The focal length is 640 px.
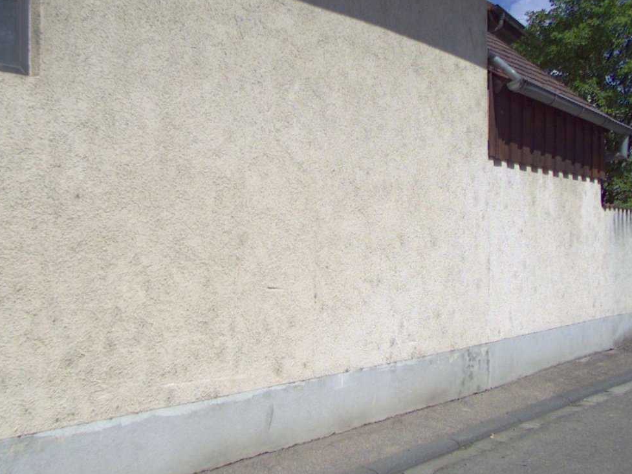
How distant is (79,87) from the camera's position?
3.47 m

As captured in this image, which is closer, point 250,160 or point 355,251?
point 250,160

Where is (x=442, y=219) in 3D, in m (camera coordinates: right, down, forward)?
(1.15, -0.16, 6.03)

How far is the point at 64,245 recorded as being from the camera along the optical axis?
3395 millimetres

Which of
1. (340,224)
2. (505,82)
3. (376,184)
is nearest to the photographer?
(340,224)

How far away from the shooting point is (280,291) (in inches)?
179

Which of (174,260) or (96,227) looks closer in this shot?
(96,227)

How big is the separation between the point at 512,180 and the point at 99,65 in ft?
16.0

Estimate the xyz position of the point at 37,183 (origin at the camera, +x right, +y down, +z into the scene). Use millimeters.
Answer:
(-1483, -271, 3293)

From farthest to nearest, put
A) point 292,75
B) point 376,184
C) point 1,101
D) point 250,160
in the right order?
point 376,184
point 292,75
point 250,160
point 1,101

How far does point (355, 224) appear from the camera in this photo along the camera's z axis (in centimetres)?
515

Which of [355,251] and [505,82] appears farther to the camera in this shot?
[505,82]

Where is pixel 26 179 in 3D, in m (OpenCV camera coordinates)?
(-1.52, -0.29, 3.25)

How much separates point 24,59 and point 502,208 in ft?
16.5

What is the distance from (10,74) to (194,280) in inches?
62.1

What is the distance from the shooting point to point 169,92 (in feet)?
12.7

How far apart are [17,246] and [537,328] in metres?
5.94

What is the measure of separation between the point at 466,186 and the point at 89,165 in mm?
3891

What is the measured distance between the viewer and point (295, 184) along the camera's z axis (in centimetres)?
467

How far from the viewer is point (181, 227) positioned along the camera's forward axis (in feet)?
12.9

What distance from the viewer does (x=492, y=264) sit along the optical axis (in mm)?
6660

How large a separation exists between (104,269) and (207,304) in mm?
754

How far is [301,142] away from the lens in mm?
4716
